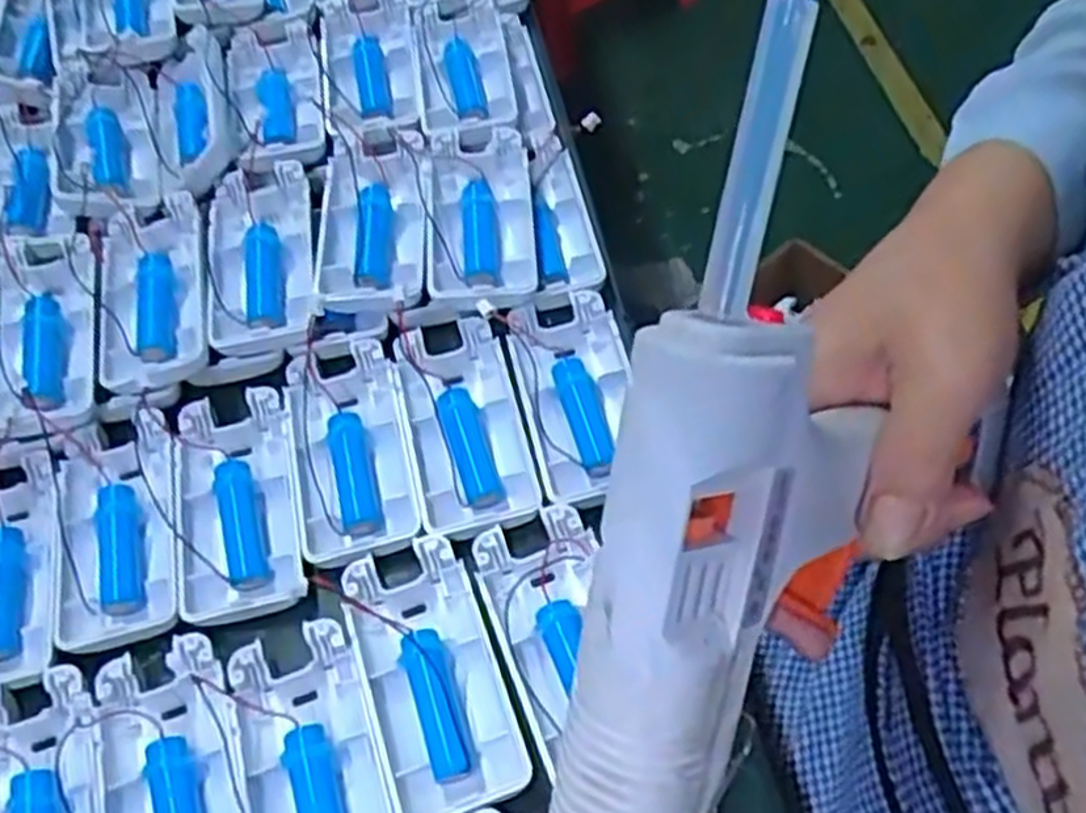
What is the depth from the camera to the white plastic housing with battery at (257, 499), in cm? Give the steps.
Opposite edges: (205, 399), (229, 624)
Actual size across the view ≈ 8.6 cm
Size in pixels = √((229 − 205)² + (624 − 399)²) = 226 px
Focal length ≈ 970 px
Depth = focal length × actual size ÷ size in pixels = 970 × 8.6 ÷ 226 = 36.9 cm
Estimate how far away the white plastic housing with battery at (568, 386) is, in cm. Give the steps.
Opposite edges: (532, 304), (587, 506)
Actual size across the view ≈ 8.4 cm
Size in pixels = √((587 − 532)² + (506 − 304)²) = 209 px
Depth = focal length × actual size ÷ size in pixels = 970 × 8.4 ÷ 209 = 39.0 cm
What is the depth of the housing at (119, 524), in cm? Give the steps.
Opposite edges: (144, 409), (144, 640)
Actual size across the view ≈ 8.8 cm
Size in pixels = 640 − 409 = 231 px
Depth = focal length × actual size ÷ size in pixels = 970 × 8.8 ÷ 231 = 37.0 cm
